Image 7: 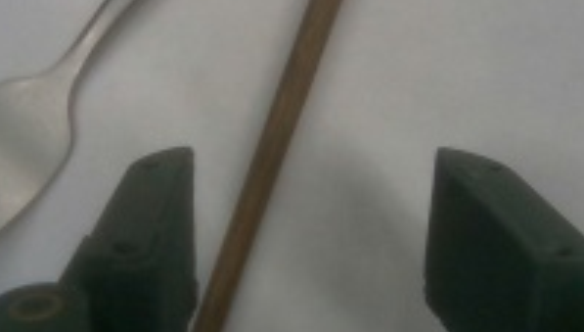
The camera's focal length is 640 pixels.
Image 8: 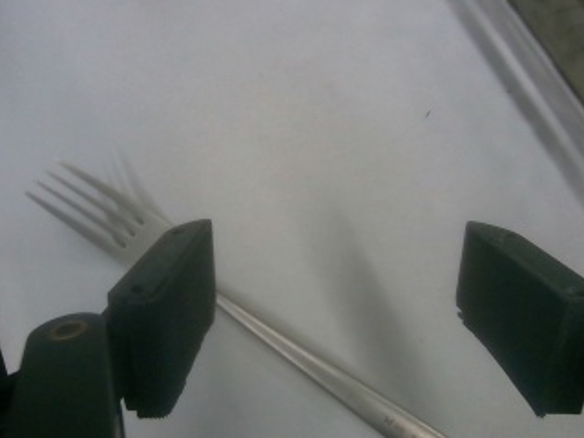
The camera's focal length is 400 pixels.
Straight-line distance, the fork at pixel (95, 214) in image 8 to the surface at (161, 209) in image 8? 2.9 cm.
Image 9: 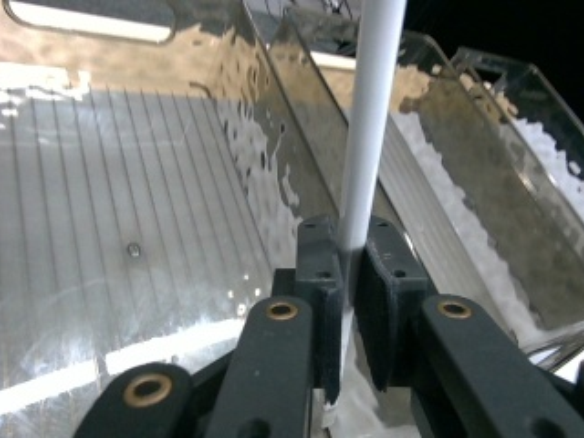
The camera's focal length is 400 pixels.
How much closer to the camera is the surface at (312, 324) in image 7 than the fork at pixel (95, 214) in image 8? 3.9 cm.
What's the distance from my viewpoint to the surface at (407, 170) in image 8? 16.5 cm.
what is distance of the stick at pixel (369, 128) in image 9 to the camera 7.7 cm.
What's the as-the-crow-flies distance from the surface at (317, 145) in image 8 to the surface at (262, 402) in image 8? 10.6 cm.
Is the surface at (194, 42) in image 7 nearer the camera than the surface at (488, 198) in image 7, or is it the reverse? The surface at (488, 198) in image 7.
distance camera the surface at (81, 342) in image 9 17.7 cm.
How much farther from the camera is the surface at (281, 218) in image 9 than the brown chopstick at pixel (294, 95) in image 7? 9.4 cm.
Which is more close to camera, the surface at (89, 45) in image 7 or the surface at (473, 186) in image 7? The surface at (473, 186) in image 7.
